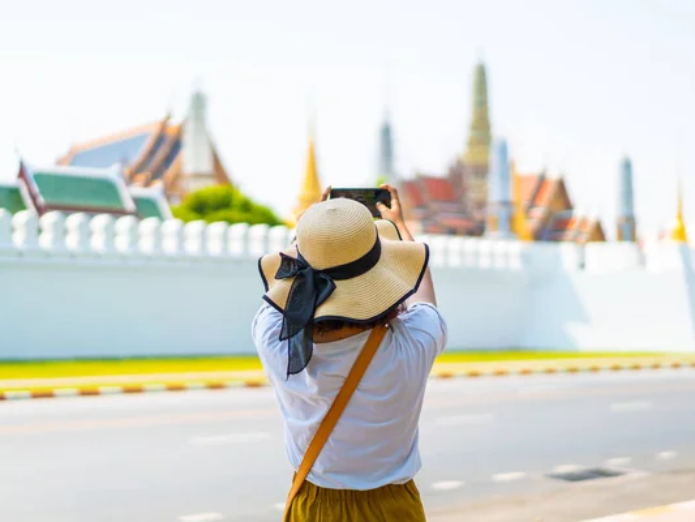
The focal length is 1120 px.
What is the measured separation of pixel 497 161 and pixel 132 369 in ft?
100

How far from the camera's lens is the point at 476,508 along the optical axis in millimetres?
7071

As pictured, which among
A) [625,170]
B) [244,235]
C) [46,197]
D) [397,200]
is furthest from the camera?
[625,170]

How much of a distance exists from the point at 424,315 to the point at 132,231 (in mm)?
18958

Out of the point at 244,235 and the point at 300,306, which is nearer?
the point at 300,306

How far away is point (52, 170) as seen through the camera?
4289cm

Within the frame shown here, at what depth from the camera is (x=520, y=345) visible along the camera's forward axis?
2811 centimetres

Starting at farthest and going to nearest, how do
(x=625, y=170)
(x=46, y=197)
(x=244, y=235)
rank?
(x=625, y=170) > (x=46, y=197) > (x=244, y=235)

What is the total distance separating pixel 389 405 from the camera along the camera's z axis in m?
3.05

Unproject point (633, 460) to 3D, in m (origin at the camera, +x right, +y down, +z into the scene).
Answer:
(2.37, 1.65, 9.25)

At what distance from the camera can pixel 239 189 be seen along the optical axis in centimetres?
6346

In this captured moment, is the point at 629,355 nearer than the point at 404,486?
No

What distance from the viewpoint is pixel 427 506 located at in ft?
23.3

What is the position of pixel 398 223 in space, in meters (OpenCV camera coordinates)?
(0.17, -0.12, 3.65)

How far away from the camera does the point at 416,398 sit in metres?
3.11

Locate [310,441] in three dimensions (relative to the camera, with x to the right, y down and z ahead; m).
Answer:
(-0.10, 0.50, 3.10)

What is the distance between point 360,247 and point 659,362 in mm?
20344

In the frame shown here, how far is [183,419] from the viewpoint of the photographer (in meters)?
11.7

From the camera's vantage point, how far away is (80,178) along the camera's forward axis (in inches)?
1691

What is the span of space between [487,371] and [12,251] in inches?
341

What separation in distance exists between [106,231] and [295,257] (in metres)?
18.5

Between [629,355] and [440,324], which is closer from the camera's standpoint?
[440,324]

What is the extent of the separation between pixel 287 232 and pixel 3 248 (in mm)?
6024
